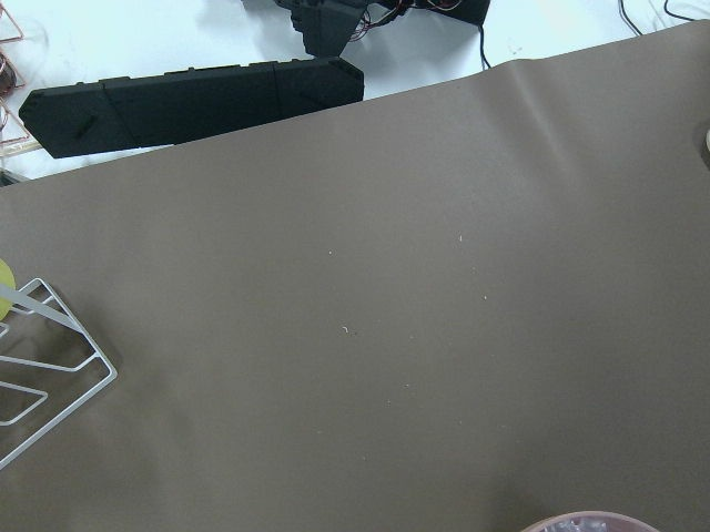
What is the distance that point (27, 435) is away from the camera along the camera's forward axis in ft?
1.586

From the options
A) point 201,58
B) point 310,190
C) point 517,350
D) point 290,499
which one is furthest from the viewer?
point 201,58

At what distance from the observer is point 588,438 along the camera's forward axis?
51.4 cm

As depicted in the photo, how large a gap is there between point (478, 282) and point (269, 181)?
0.851ft

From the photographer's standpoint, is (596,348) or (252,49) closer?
(596,348)

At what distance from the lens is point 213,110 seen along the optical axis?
61.7cm

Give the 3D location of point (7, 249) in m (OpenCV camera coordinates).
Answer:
(-0.366, -0.020, 0.540)

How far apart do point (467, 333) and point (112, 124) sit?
475 mm

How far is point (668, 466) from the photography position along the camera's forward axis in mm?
510

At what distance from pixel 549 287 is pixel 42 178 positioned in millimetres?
570

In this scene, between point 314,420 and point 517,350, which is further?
point 517,350

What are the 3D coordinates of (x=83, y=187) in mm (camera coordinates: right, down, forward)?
(-299, -89, 567)

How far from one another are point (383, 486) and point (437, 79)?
1.875ft

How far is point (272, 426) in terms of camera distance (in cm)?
50.0

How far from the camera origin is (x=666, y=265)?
0.581m

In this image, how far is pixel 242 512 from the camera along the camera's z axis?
47.4 centimetres

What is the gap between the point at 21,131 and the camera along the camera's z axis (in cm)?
68.6

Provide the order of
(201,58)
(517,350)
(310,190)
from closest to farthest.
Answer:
(517,350) < (310,190) < (201,58)

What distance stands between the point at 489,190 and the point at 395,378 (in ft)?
0.805

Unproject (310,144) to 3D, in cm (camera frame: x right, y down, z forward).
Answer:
(-5.3, -14.5, 60.2)

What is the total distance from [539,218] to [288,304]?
11.80 inches

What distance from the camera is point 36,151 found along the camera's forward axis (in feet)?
2.219

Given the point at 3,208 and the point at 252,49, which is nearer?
the point at 3,208
